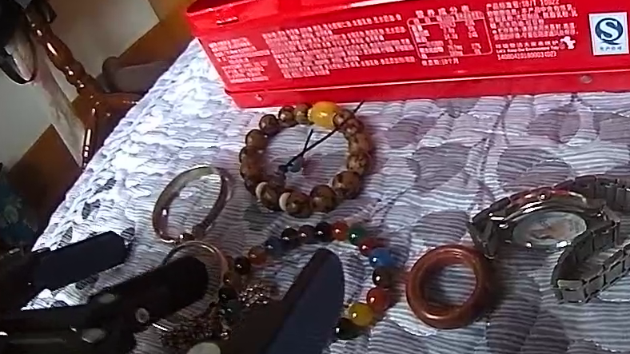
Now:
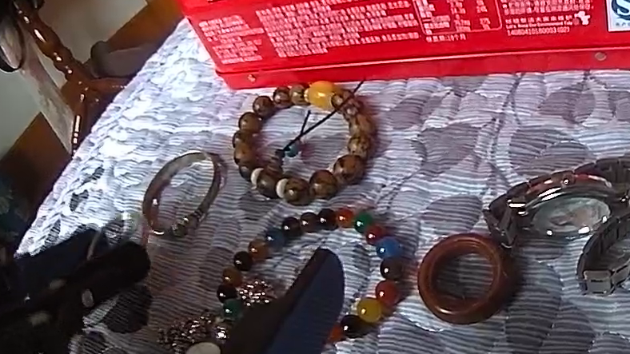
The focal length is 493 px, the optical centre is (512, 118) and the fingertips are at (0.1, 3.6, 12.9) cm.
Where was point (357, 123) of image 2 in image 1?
[356, 141]
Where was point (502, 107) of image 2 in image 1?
[492, 127]
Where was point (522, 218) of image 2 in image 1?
[503, 231]
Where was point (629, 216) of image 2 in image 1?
[603, 230]
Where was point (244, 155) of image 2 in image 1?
[249, 170]
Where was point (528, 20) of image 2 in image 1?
[517, 45]
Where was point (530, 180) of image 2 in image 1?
[512, 195]
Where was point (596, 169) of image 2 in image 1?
[574, 186]
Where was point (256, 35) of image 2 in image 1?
[262, 57]
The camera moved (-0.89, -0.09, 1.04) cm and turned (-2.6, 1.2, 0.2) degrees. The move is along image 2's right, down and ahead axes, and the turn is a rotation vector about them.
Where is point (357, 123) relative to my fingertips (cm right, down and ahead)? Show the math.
In image 1: (356, 141)
Lens distortion: too large to triangulate
Depth ≈ 19.5 cm
Right of the camera ≈ -6.4 cm
Down from the camera ≈ 0.2 cm
Offset = (right, down, depth) − fingertips = (-6.4, 0.2, 19.5) − (0.1, 3.6, 12.9) = (-6.5, -3.4, 6.6) cm
If I closed now, would that point be between the fingertips? no
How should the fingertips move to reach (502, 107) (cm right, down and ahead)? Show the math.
In image 1: (492, 127)
Lens distortion: small
With the camera's turn undone = (492, 127) rotated by (2.6, -1.2, -0.2) degrees = (482, 105)
Parallax in x = 482 − 502 = -20 px
Pixels from centre = 482 − 512 = -30 px
Depth = (focal length × move right − pixels from centre × move ahead) ÷ parallax = (493 × (-0.89) − (-30) × 1.04) ÷ (-20) = (-438.77 − (-31.2)) ÷ (-20) = -407.57 ÷ (-20) = 20.4 cm
Right of the camera = (x − centre x) × depth ÷ focal length = (502 − 512) × 20.4 ÷ 493 = -0.4 cm
Down from the camera = (y − centre y) × depth ÷ focal length = (107 − 118) × 20.4 ÷ 493 = -0.5 cm
Offset = (right, down, depth) − fingertips = (-0.4, -0.5, 20.4) − (0.1, 3.6, 12.9) = (-0.5, -4.1, 7.5) cm
If I closed now, would that point be between the fingertips? no
